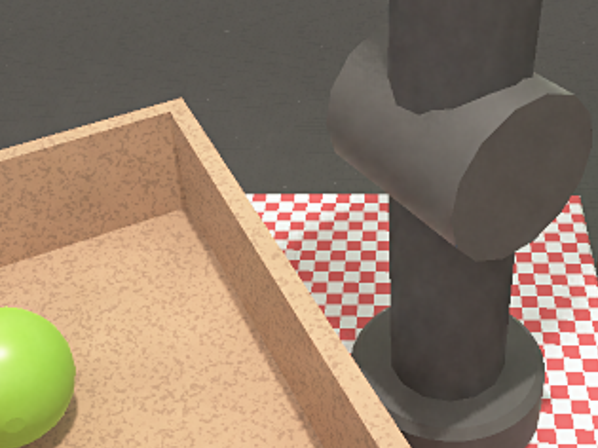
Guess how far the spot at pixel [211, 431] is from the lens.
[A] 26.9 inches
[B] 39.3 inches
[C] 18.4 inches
C
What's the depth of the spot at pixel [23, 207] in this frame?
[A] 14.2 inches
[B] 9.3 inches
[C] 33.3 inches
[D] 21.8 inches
D
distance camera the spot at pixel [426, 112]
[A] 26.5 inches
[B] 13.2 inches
B
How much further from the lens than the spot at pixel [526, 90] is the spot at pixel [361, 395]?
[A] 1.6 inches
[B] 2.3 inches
B
